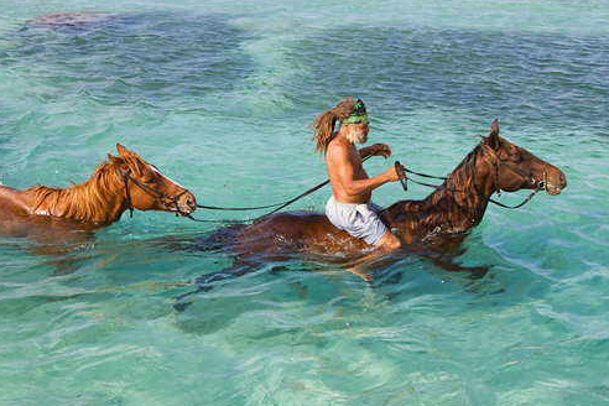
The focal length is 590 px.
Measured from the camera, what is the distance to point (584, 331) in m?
5.66

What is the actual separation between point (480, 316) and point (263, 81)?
33.8 ft

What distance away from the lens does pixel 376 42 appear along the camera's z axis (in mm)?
18126

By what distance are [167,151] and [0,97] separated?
5.07 metres

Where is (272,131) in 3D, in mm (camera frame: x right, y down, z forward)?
(-651, -1460, 12072)

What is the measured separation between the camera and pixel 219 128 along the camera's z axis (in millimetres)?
12125

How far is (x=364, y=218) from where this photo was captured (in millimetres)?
6288

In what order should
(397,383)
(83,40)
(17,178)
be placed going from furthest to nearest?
1. (83,40)
2. (17,178)
3. (397,383)

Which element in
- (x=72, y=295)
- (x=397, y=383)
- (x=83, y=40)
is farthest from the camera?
(x=83, y=40)

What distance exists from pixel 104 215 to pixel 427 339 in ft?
12.3

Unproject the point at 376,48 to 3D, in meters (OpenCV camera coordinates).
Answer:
(2.13, -4.54, 17.48)

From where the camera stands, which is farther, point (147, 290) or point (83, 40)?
point (83, 40)

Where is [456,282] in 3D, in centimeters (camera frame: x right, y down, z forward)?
(163, 86, 643)

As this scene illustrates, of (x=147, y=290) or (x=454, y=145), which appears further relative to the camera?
(x=454, y=145)

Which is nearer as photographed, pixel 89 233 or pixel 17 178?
pixel 89 233

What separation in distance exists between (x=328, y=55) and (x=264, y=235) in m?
11.3

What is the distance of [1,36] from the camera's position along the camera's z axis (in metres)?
17.7

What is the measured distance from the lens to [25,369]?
476 cm

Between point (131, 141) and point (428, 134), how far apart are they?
5782mm

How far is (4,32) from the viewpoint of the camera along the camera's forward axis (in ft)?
59.3

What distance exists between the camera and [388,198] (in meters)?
9.07

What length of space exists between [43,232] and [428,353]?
441cm

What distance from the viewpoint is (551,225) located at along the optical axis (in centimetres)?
797
